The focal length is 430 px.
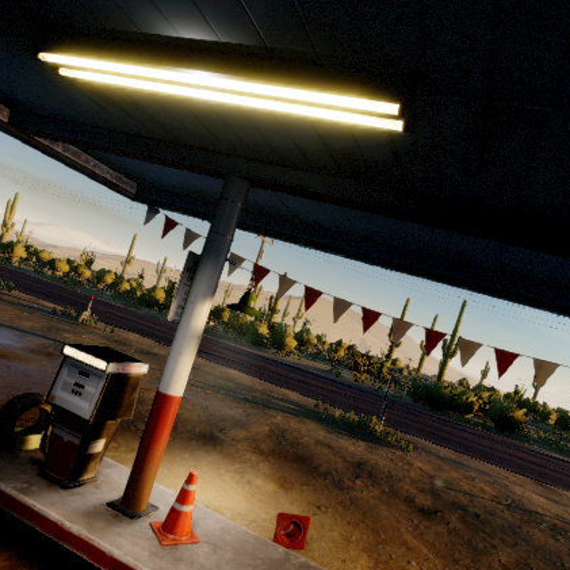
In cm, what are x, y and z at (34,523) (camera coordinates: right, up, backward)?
(-250, -241, -438)

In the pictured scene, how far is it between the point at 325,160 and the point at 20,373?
8.28 meters

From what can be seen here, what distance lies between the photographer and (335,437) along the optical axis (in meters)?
10.7

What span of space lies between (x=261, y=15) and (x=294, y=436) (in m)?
8.84

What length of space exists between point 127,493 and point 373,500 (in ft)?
14.7

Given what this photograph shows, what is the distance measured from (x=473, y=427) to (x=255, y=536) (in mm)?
19373

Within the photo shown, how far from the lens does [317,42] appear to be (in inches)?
103

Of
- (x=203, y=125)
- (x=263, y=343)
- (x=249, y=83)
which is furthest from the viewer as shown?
(x=263, y=343)

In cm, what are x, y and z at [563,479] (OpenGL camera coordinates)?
(934, -651, -1296)

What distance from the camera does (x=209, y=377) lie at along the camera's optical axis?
1404 centimetres

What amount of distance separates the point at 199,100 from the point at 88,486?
14.3ft

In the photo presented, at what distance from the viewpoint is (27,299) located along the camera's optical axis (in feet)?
65.8

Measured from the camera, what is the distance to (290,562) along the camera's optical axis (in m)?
4.52

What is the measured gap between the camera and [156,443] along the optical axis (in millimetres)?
4782

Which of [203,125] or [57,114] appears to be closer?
[203,125]

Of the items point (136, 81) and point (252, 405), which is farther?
point (252, 405)

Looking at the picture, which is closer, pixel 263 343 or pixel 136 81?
pixel 136 81

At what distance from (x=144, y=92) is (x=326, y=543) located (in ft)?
18.3

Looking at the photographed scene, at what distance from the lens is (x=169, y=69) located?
132 inches

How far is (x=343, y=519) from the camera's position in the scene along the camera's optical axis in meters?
6.32

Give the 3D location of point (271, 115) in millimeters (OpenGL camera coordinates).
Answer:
(-87, 1349, -3740)

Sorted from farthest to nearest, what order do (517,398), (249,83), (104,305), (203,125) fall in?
(517,398) → (104,305) → (203,125) → (249,83)

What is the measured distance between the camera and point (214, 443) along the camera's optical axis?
26.4ft
